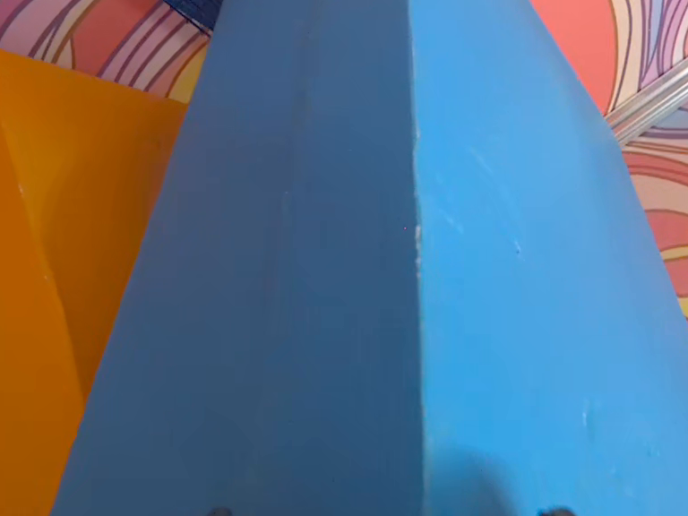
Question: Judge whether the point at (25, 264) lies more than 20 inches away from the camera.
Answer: No

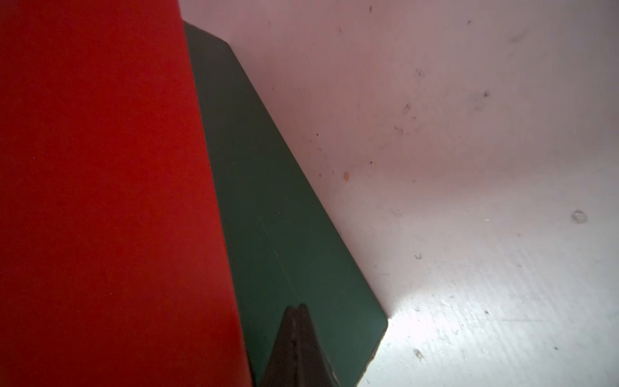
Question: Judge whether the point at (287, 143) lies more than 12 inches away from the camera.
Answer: No

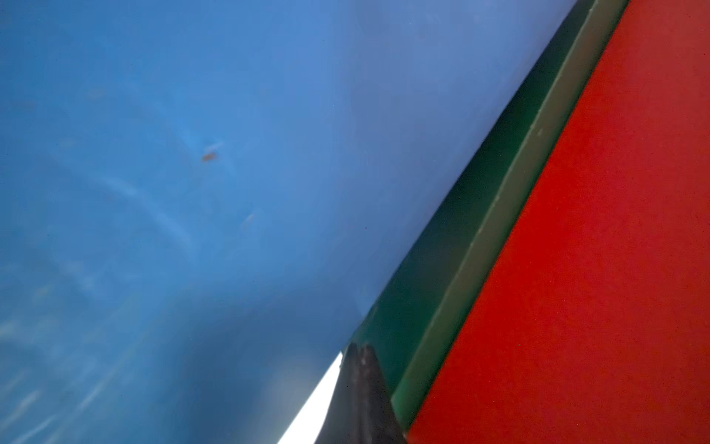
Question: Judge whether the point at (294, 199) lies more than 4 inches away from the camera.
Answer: No

